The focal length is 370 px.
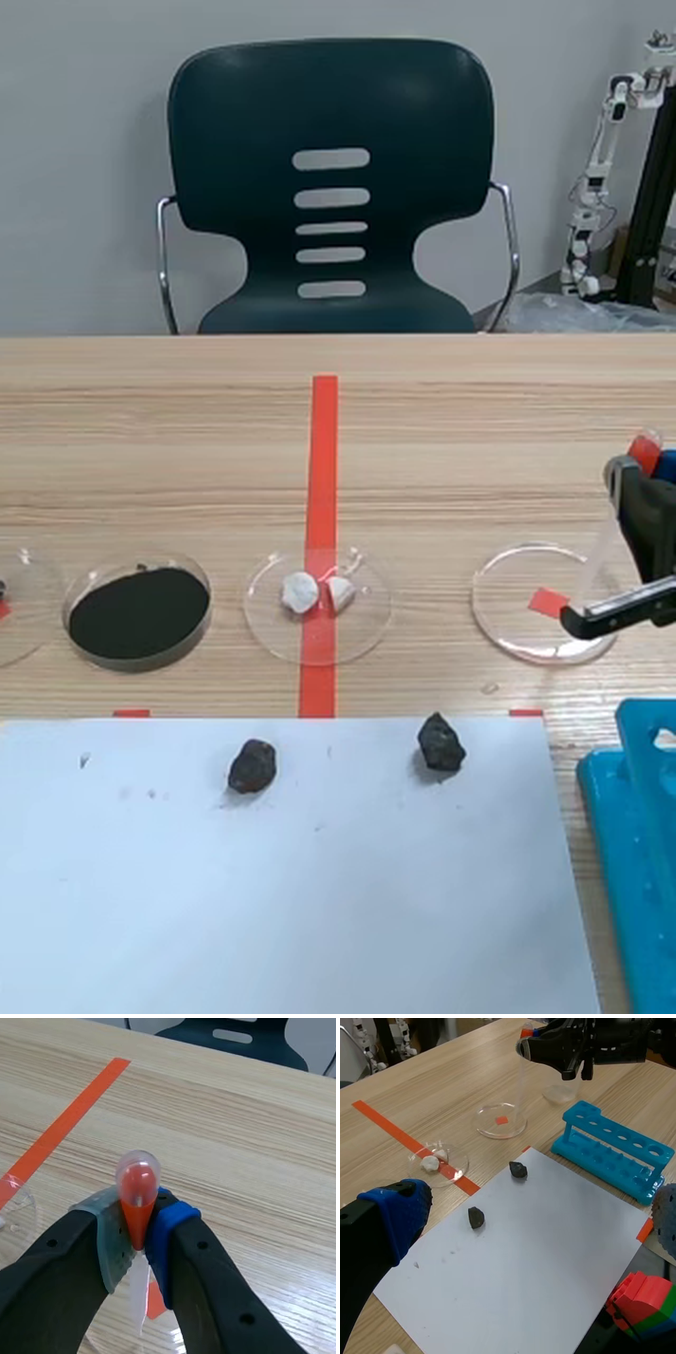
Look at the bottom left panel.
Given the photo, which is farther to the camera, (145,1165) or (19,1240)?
(19,1240)

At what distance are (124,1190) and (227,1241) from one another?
173 mm

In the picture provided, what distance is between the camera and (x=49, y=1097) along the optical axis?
35.8cm

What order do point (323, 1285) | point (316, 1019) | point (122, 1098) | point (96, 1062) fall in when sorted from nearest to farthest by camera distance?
point (323, 1285) → point (122, 1098) → point (96, 1062) → point (316, 1019)

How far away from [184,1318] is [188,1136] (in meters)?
0.25

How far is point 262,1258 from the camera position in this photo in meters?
0.25

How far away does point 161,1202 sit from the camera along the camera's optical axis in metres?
0.11

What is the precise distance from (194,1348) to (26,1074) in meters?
0.37

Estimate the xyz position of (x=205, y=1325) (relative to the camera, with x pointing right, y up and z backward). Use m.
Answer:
(0.007, -0.027, -0.070)

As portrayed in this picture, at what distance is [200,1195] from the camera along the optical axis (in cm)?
28.6

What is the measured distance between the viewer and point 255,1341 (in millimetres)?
60

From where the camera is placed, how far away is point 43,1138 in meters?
0.32

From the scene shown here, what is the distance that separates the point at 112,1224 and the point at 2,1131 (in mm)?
264

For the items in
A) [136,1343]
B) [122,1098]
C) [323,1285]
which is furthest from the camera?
[122,1098]

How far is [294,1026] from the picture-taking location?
122.5cm

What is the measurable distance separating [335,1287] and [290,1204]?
0.227ft

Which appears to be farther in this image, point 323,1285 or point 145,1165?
point 323,1285

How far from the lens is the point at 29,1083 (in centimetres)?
37.1

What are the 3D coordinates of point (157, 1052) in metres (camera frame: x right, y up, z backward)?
(-0.011, 0.147, -0.412)

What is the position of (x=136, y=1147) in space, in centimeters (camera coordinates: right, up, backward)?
(-2.6, 3.3, -31.7)

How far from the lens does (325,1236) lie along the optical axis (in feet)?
0.87

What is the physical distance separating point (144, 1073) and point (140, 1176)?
310 mm

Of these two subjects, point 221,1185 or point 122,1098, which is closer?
point 221,1185
